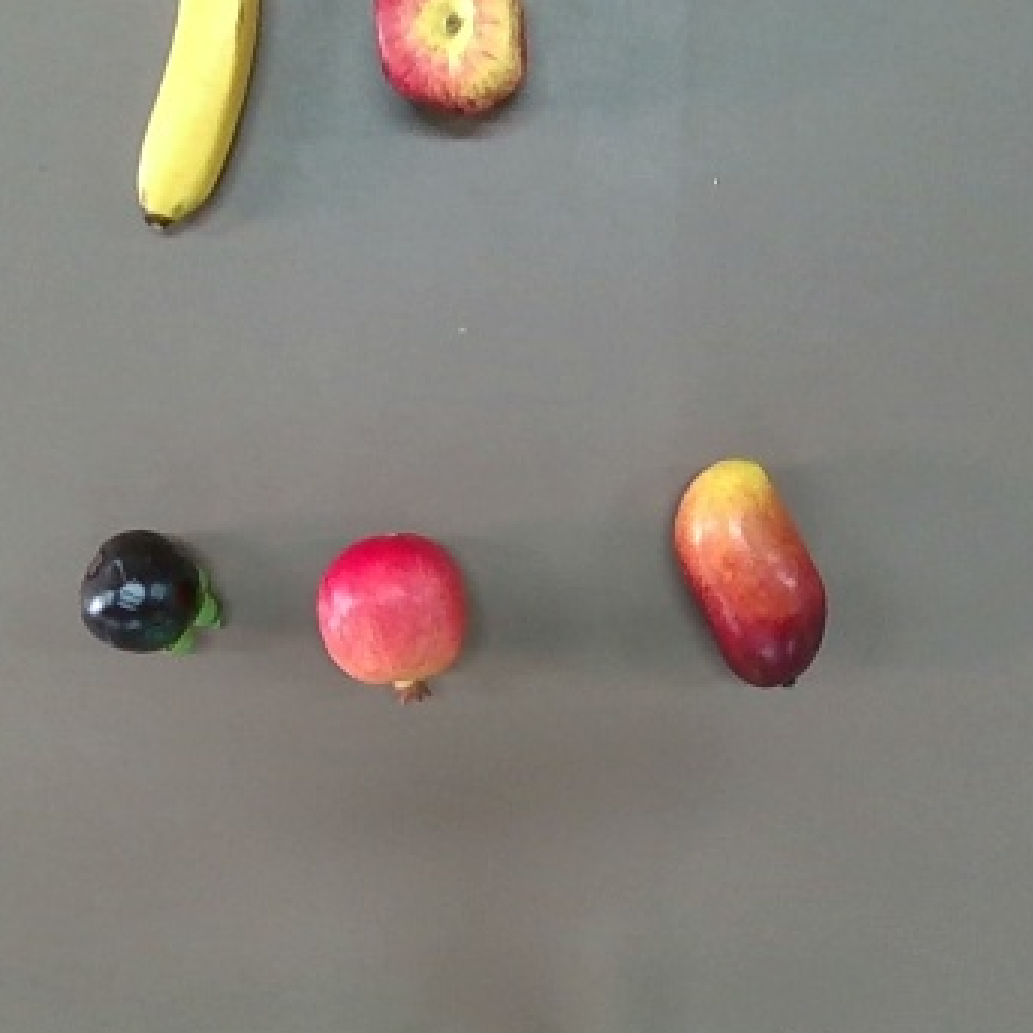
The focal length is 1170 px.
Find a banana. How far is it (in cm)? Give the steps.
Pixel: (218, 16)
Opposite edges: (168, 58), (252, 66)
Span in pixels = sqrt((252 - 168)^2 + (66 - 58)^2) = 84 px
True span ≈ 3.8 cm
Distance = focal length * true span / span in pixels = 1170 * 3.8 / 84 = 52.9 cm
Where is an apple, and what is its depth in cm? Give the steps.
Pixel: (453, 43)
Opposite edges: (377, 31), (522, 31)
Span in pixels = 522 - 377 = 145 px
True span ≈ 6.3 cm
Distance = focal length * true span / span in pixels = 1170 * 6.3 / 145 = 50.8 cm
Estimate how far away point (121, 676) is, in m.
0.654
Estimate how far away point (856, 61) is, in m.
0.562
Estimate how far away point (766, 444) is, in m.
0.616
